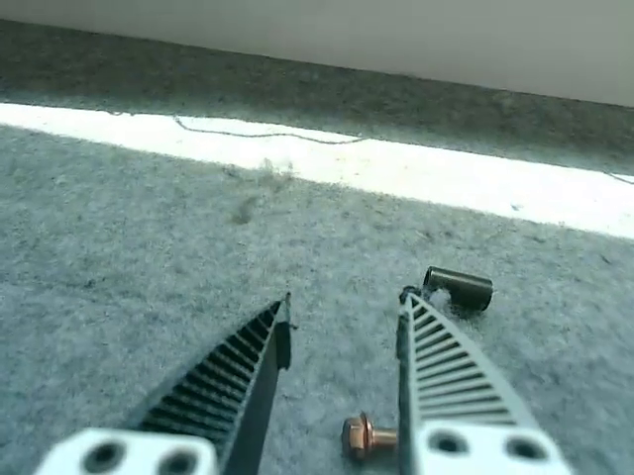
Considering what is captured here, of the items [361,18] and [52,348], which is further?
[361,18]

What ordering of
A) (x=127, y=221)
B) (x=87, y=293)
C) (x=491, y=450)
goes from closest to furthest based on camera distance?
(x=491, y=450)
(x=87, y=293)
(x=127, y=221)

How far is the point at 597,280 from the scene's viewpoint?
0.28m

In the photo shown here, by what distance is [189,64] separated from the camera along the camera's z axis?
421 mm

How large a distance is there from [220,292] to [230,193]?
83mm

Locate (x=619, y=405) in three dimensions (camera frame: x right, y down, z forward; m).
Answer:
(0.149, 0.083, 0.220)

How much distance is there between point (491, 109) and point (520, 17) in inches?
3.18

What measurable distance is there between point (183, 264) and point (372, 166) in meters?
0.16

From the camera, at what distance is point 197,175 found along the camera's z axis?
0.31 meters

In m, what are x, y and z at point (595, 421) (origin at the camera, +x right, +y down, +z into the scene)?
(0.133, 0.088, 0.213)

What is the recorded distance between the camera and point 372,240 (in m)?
0.28

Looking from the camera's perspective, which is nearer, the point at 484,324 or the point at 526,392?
the point at 526,392

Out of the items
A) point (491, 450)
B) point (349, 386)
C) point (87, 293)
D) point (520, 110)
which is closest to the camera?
point (491, 450)

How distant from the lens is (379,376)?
0.22m

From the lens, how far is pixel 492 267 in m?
0.28

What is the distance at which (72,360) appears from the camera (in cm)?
21.4

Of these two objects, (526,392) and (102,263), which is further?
(102,263)

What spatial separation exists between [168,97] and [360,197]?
193mm

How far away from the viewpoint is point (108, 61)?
1.353 ft

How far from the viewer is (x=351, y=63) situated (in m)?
0.45

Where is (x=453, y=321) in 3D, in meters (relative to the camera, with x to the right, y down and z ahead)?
(0.075, 0.046, 0.246)

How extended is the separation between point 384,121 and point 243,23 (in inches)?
6.89

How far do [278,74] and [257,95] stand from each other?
0.141 ft
